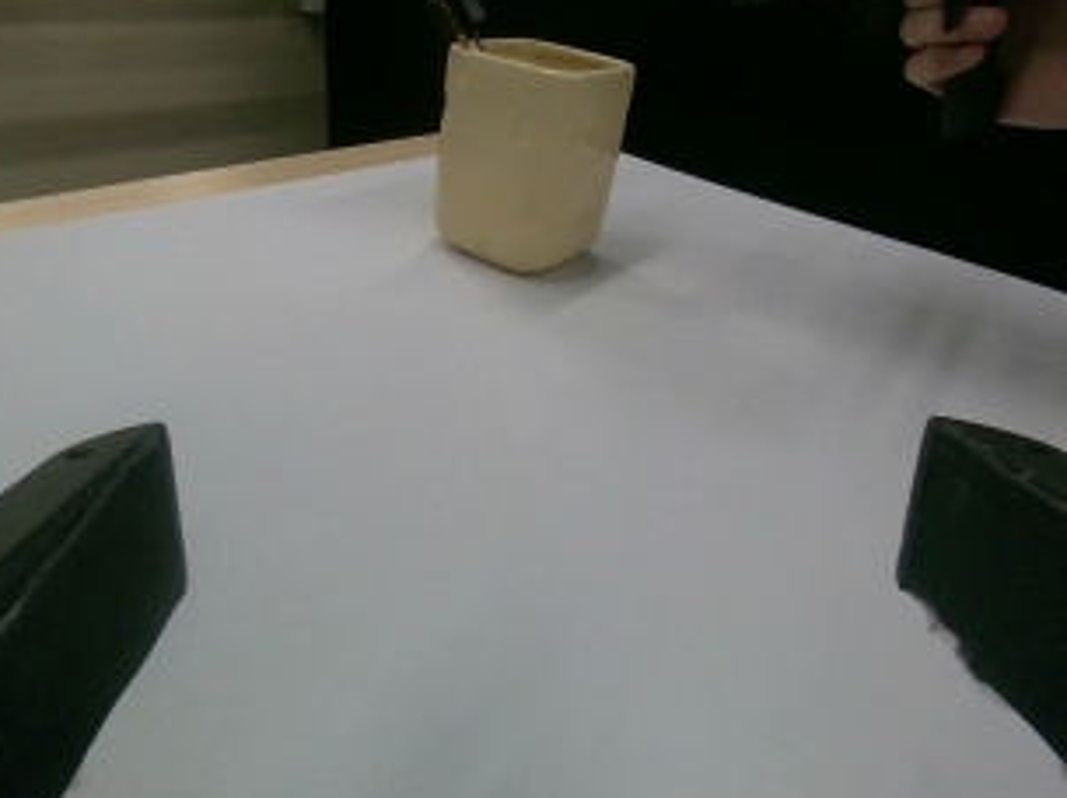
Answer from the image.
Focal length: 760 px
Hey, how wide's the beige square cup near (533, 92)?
0.099 m

